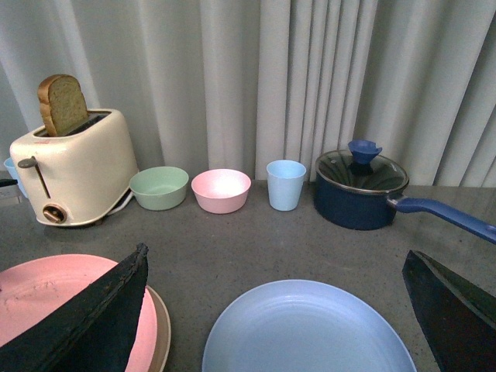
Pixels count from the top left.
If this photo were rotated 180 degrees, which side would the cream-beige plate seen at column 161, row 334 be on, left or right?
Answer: right
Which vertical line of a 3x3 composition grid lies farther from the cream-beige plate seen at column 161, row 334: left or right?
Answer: right
